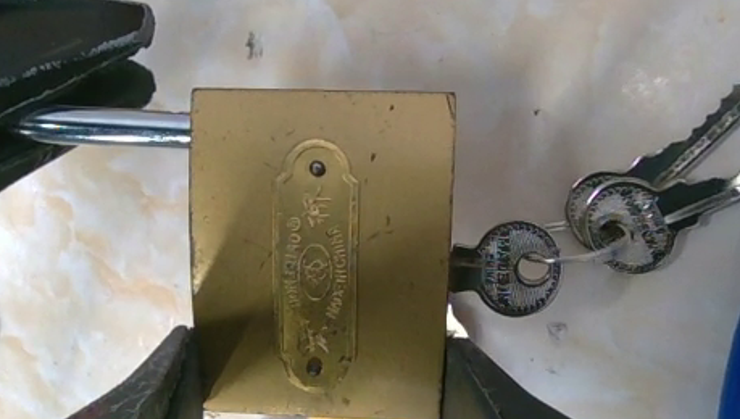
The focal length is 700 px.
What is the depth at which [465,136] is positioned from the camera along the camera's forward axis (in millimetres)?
160

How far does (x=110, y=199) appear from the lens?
22.1 cm

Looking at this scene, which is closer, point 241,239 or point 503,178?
point 241,239

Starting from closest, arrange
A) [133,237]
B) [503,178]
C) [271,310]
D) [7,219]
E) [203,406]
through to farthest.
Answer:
[203,406] < [271,310] < [503,178] < [133,237] < [7,219]

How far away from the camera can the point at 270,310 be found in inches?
5.25

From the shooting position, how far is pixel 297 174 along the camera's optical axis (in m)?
0.130

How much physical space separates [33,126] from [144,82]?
0.029 m

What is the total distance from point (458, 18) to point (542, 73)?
0.073 feet

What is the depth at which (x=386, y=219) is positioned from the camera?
0.129 m

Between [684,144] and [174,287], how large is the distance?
0.149 m

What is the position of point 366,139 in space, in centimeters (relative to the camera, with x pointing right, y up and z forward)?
(-0.1, 1.3, 12.9)

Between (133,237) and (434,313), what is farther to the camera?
(133,237)

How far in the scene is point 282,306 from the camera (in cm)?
13.3

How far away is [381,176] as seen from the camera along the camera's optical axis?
12.9 centimetres

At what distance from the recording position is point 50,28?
0.486ft

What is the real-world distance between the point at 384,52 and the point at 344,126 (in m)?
0.043

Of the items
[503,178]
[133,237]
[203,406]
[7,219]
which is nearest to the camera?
[203,406]

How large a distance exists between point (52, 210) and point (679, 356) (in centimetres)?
19.9

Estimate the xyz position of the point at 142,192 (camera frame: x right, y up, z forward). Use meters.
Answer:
(-0.070, 0.005, 0.214)

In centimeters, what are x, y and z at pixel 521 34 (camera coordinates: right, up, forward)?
(3.2, 3.7, 15.0)

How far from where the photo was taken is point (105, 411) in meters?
0.095

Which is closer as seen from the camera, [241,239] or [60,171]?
[241,239]

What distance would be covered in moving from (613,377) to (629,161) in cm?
4.8
